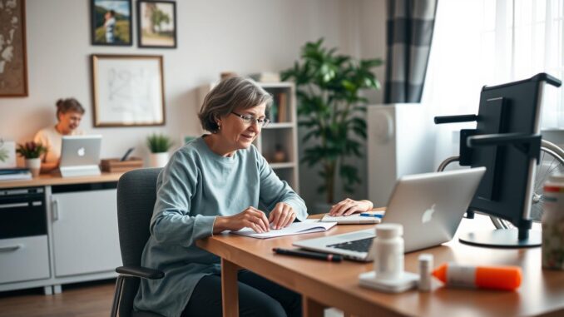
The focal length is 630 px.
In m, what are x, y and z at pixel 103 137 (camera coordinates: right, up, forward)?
(-1.31, 0.15, 4.59)

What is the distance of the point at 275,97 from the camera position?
194 inches

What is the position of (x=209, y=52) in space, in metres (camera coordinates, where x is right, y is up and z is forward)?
(-0.57, 0.83, 4.93)

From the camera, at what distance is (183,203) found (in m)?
1.96

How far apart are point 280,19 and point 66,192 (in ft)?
7.56

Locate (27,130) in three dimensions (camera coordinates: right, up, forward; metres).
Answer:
(-1.78, 0.20, 4.38)

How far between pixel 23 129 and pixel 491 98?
11.6 ft

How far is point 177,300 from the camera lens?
6.23ft

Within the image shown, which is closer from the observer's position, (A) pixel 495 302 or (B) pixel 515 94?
(A) pixel 495 302

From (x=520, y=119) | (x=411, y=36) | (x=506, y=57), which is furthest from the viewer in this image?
(x=411, y=36)

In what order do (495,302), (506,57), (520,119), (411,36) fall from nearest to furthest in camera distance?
(495,302) < (520,119) < (506,57) < (411,36)

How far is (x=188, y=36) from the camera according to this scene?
15.9 ft

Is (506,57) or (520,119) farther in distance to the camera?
(506,57)

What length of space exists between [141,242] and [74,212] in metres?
2.10

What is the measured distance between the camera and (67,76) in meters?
4.48

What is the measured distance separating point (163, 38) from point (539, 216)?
3008 millimetres

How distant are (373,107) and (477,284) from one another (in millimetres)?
3355

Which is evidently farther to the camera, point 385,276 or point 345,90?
point 345,90

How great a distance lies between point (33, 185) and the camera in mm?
3855

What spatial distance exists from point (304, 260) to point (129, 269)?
708 millimetres

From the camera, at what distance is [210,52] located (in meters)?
4.93

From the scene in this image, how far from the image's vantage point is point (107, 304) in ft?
12.2

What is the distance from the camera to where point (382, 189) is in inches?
179
